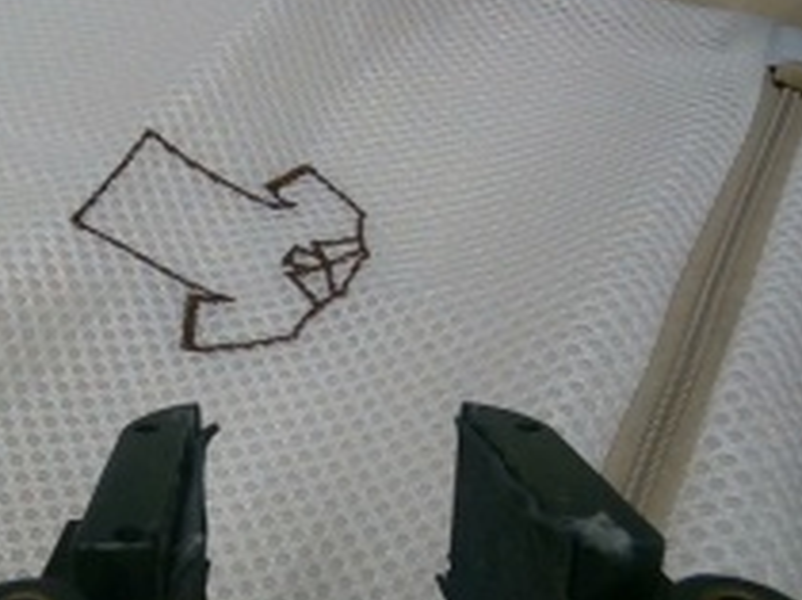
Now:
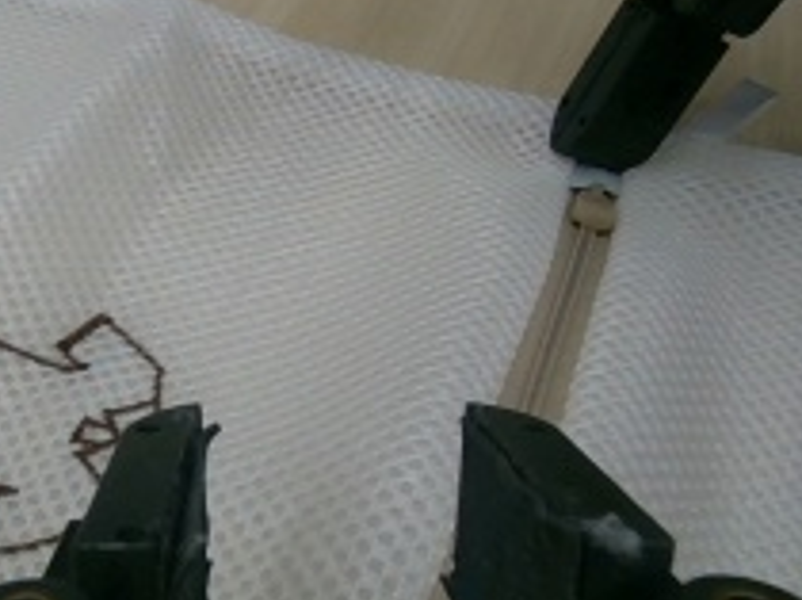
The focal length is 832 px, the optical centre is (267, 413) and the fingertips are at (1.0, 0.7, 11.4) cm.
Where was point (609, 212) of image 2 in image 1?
out of view
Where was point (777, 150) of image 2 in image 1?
out of view
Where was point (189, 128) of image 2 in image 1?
[385, 14]
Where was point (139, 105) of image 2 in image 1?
out of view
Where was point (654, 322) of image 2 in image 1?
out of view
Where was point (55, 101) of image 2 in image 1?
out of view
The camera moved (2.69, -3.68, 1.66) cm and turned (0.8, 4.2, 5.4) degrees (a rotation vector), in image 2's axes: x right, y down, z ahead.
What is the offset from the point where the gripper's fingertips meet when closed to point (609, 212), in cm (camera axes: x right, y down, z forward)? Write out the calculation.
Same point in image 1: out of view, so can't triangulate
Estimated depth: about 21.0 cm
Right of the camera = (x - centre x) * depth / focal length = (609 - 267) * 21.0 / 832 = 8.6 cm
Down from the camera = (y - centre y) * depth / focal length = (212 - 413) * 21.0 / 832 = -5.1 cm
Offset = (right, down, depth) - fingertips = (8.6, -5.1, 21.0) - (1.0, 0.7, 11.4) = (7.6, -5.8, 9.6) cm
Is that point where the fingertips would close? no
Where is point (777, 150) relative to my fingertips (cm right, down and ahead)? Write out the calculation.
Same point in image 1: out of view, so can't triangulate
Estimated depth: about 21.8 cm
Right of the camera: about 13.5 cm
Down from the camera: about -7.0 cm
Offset = (right, down, depth) - fingertips = (13.5, -7.0, 21.8) - (1.0, 0.7, 11.4) = (12.5, -7.7, 10.4) cm
Is that point where the fingertips would close? no
